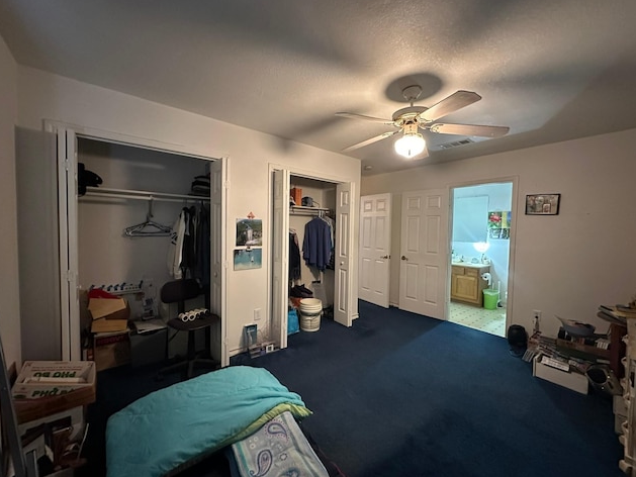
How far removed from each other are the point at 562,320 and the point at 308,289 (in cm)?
307

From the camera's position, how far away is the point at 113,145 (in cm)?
277

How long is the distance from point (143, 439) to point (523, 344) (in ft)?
12.9

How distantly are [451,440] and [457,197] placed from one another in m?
4.78

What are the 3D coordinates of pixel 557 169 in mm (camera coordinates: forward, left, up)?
(3081, -2805, 810)

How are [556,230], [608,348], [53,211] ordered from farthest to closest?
[556,230]
[608,348]
[53,211]

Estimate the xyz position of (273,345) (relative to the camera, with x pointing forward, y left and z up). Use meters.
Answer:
(3.08, 0.51, -1.24)

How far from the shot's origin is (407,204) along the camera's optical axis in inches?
180

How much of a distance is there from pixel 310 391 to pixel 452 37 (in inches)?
107

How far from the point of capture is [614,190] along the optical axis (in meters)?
2.74

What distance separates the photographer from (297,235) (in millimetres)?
4141

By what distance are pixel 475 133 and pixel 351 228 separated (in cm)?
207

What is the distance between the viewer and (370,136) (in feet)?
9.81

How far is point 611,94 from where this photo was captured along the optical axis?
1.94 meters

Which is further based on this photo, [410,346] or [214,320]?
[410,346]

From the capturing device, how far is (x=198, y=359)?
8.66 ft

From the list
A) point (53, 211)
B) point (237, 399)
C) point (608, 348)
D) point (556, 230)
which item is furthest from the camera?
point (556, 230)

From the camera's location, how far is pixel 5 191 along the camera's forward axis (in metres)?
1.57

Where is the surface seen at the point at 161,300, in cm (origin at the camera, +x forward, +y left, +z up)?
(287, 170, -67)

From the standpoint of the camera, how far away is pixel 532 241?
3.29m

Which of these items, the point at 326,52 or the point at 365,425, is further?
the point at 365,425

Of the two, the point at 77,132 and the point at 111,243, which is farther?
the point at 111,243

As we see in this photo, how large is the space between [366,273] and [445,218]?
169cm
